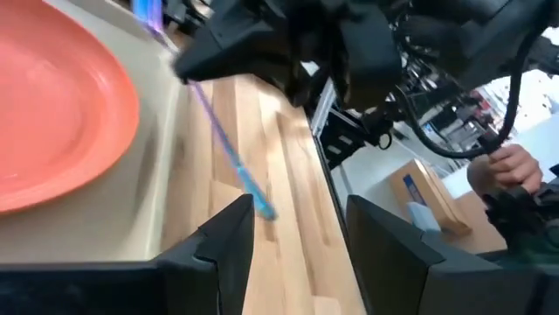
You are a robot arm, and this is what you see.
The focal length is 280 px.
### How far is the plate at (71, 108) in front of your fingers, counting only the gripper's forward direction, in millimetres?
163 mm

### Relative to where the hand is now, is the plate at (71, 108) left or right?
Left

